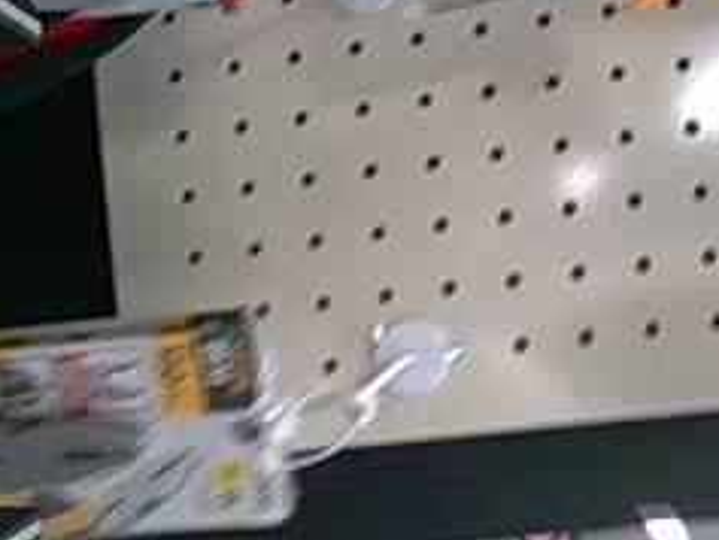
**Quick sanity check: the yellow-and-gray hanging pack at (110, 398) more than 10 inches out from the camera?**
no

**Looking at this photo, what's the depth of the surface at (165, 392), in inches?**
Looks like 8.6 inches.

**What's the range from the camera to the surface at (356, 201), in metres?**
That's 0.306 metres.

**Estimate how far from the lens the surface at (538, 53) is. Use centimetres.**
30.0 centimetres from the camera.

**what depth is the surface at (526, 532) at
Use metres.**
It's 0.318 metres away.

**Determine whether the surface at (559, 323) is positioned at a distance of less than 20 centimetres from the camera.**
no

